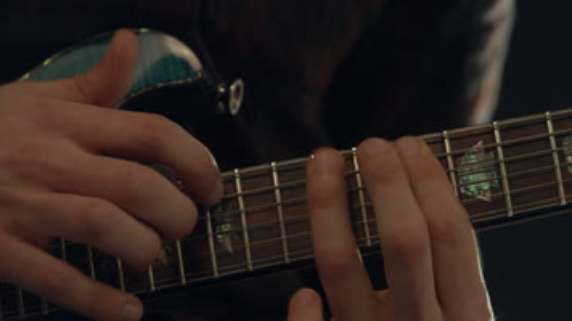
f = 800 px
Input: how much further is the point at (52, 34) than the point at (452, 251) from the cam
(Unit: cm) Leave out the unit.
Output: 9.9
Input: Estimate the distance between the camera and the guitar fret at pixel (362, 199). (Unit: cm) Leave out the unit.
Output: 37.1
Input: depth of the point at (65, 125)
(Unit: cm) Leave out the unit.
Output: 34.4
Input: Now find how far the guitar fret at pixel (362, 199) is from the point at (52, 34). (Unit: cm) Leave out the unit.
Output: 21.5
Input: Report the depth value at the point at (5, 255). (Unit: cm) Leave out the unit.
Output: 33.3
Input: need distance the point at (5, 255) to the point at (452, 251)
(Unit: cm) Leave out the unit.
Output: 19.0
